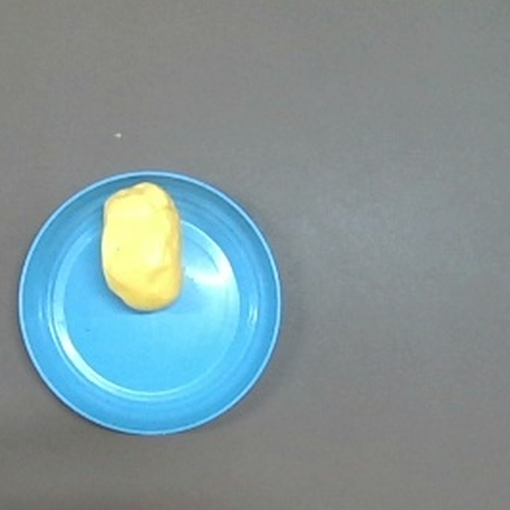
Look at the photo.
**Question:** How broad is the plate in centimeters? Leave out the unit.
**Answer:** 19.9

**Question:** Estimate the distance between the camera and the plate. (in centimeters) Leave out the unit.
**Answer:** 58.0

